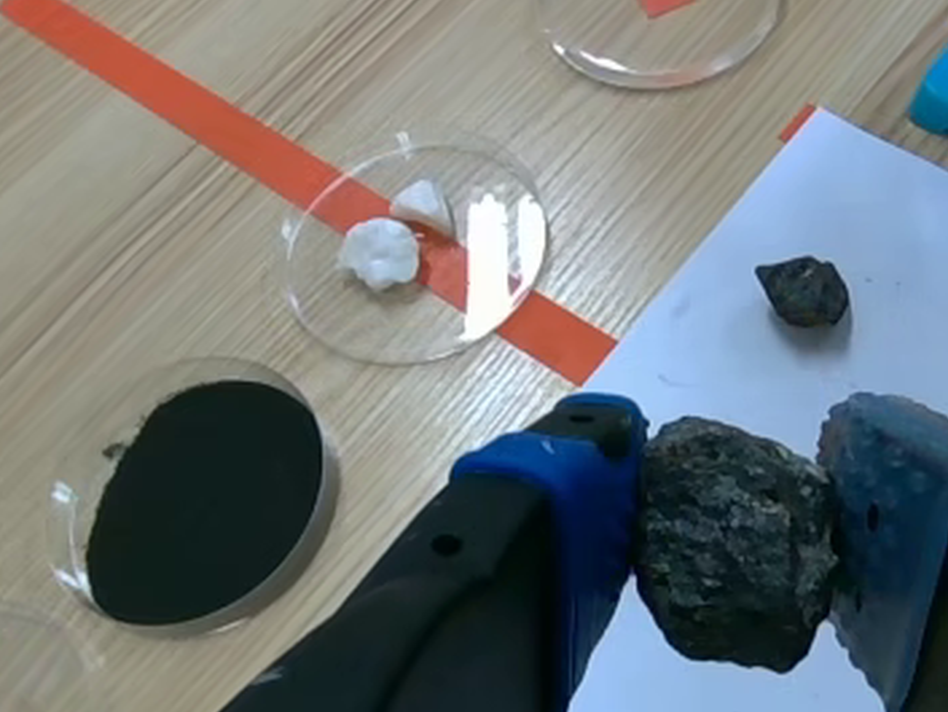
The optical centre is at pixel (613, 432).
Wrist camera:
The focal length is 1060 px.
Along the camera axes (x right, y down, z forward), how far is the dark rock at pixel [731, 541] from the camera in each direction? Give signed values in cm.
(1.4, 1.3, 12.8)
